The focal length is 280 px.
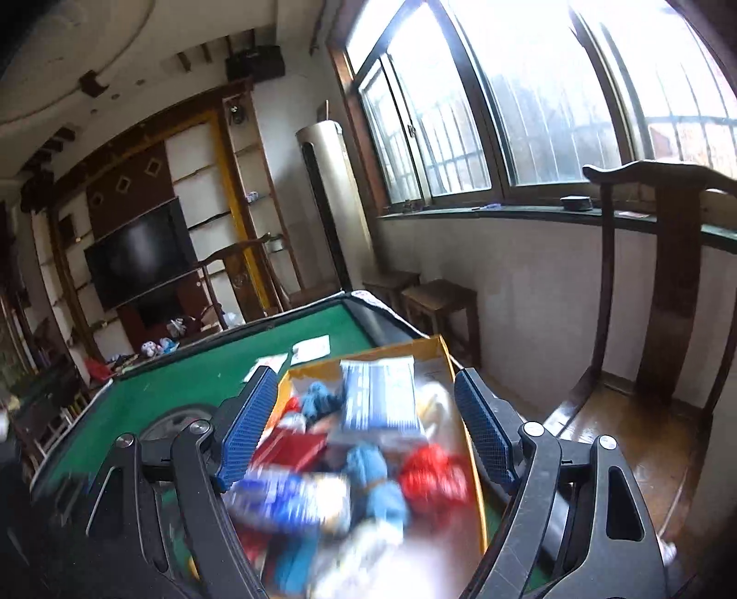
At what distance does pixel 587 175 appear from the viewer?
47.3 cm

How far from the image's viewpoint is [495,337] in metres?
1.298

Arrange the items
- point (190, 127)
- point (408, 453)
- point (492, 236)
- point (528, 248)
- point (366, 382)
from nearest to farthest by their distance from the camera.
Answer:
point (408, 453)
point (366, 382)
point (528, 248)
point (492, 236)
point (190, 127)

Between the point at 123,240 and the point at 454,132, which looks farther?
the point at 123,240

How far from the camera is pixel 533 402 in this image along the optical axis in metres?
1.107

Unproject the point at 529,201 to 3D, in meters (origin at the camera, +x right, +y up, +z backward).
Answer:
(0.646, 0.395, -0.929)

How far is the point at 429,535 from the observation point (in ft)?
0.564

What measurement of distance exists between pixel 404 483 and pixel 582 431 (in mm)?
513

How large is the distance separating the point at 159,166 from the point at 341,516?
3.111m

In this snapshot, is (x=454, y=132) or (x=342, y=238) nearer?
(x=454, y=132)

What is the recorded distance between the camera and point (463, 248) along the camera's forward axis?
1321mm

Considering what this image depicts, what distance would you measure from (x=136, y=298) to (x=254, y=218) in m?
1.541

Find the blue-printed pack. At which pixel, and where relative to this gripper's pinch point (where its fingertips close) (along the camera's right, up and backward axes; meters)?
(380, 401), offset (0.016, -0.064, -0.146)

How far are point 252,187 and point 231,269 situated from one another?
48.40 inches

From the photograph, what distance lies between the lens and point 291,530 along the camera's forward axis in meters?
0.146

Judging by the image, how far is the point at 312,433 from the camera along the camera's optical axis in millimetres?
265

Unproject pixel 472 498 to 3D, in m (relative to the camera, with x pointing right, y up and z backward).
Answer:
(0.087, -0.157, -0.176)

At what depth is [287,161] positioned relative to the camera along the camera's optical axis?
231.2cm
